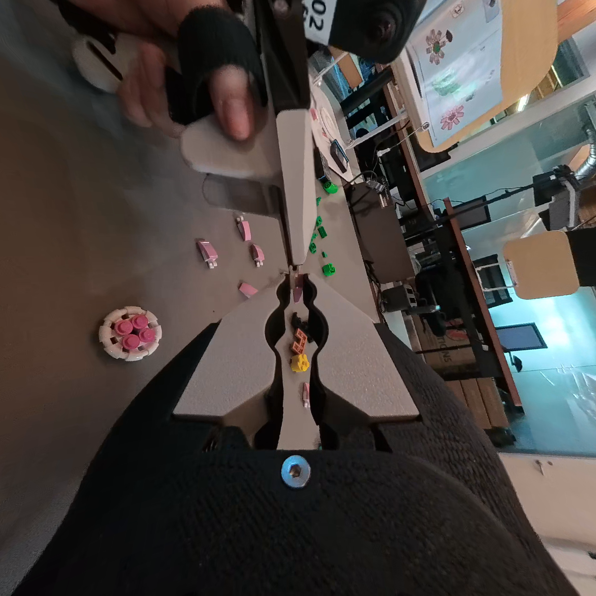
- real distance pixel (9, 591) to pixel (340, 408): 13.1 centimetres
- pixel (294, 332) to pixel (175, 242) straight line: 13.6 centimetres
- distance from camera to pixel (9, 591): 8.5 centimetres
